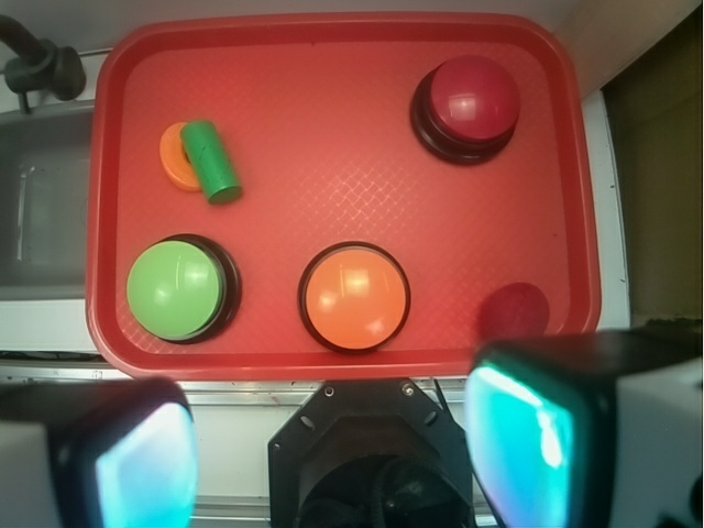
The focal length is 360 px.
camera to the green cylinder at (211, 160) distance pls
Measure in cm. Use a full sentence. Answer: Along the camera's viewing axis, the green cylinder at (211, 160) is 27.1 cm out.
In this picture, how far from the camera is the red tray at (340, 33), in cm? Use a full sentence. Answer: The range from the camera to the red tray at (340, 33) is 29.5 cm.
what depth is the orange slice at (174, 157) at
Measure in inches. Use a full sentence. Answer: The estimated depth of the orange slice at (174, 157) from the camera is 11.0 in.
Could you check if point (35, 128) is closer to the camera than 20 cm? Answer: No.
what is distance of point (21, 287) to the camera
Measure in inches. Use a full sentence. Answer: Point (21, 287) lies at roughly 11.6 in from the camera.
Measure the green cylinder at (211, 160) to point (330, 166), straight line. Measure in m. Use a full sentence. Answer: A string stretched from the green cylinder at (211, 160) to point (330, 166) would measure 0.092 m.
